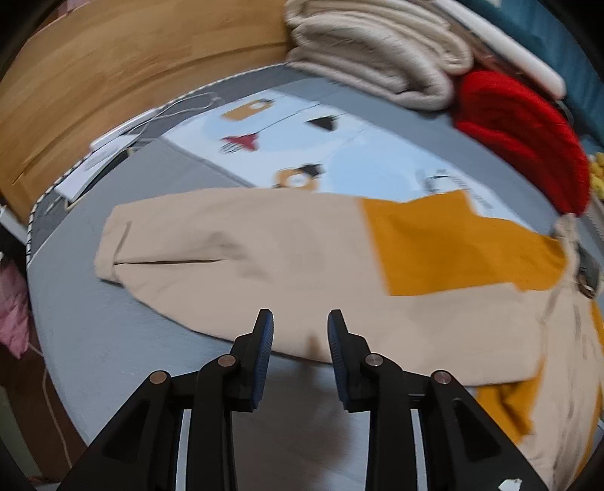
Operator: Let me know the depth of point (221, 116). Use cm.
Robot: Approx. 39.0 cm.
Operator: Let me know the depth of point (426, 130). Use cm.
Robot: Approx. 43.0 cm.
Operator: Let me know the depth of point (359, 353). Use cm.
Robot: Approx. 8.2 cm.
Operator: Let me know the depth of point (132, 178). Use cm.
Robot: Approx. 28.1 cm.
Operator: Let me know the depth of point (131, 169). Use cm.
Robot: Approx. 29.3 cm.
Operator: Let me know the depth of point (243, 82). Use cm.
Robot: Approx. 52.9 cm.
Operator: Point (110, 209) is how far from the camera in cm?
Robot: Approx. 24.5 cm.
